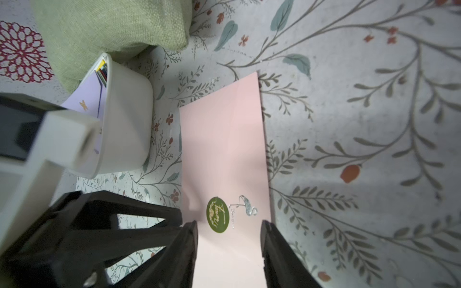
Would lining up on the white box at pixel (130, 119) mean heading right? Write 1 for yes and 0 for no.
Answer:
0
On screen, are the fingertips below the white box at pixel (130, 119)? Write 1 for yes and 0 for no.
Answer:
1
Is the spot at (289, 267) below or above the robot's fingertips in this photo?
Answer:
below
